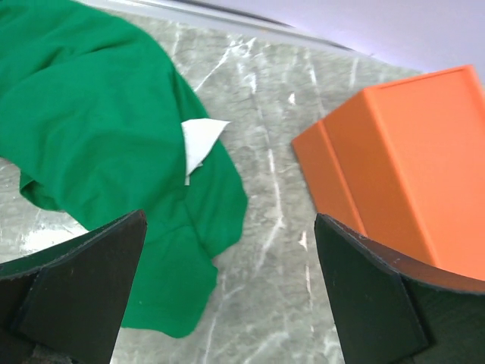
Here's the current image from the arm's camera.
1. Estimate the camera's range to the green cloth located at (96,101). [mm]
~270 millimetres
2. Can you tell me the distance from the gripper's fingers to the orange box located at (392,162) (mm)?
~184 millimetres
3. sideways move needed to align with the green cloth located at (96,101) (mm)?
left by 129 millimetres
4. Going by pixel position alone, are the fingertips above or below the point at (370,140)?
below
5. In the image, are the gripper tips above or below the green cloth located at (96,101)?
below
